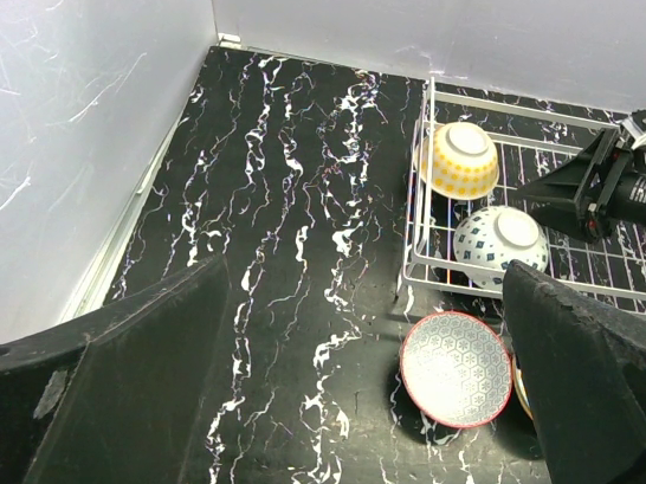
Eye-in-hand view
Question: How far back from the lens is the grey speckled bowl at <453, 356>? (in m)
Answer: about 0.506m

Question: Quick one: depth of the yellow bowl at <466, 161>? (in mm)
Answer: about 586mm

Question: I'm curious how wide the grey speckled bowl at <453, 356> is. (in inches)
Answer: about 4.6in

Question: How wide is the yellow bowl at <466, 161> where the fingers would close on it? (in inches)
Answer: about 3.4in

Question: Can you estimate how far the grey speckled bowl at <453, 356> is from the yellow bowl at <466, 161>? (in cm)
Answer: about 23.7cm

